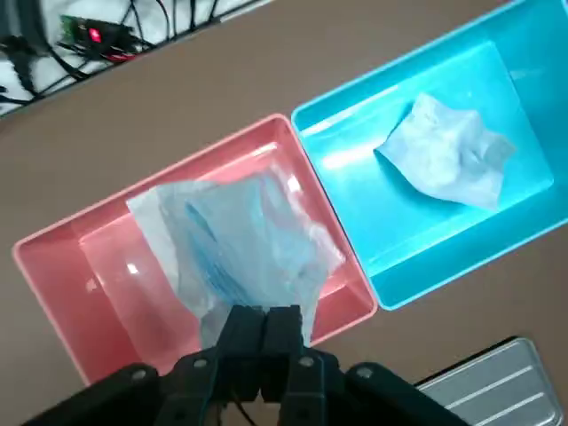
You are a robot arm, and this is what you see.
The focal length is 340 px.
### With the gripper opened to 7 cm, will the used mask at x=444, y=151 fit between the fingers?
no

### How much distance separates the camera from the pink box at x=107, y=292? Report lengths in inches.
Around 18.1 in.

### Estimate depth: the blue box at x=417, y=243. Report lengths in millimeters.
That's 470 mm.

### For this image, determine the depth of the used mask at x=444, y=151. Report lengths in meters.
Roughly 0.455 m from the viewpoint.

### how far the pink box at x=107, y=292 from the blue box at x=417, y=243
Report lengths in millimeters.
About 425 mm apart.

